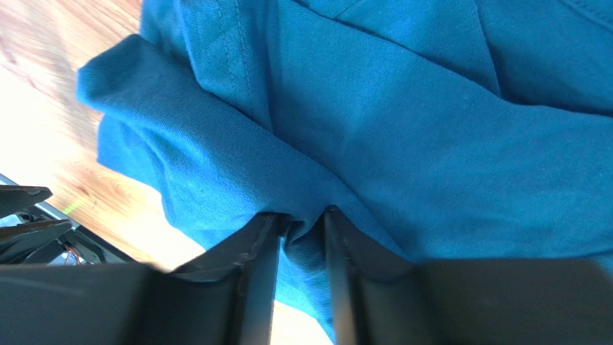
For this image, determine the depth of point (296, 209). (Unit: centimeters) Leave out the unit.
12.7

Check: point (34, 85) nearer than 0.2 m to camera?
No.

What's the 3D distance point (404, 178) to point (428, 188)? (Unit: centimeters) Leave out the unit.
1.1

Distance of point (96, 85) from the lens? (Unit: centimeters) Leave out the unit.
13.3

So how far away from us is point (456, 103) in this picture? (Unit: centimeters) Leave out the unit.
10.8

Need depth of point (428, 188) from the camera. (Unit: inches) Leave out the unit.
5.2

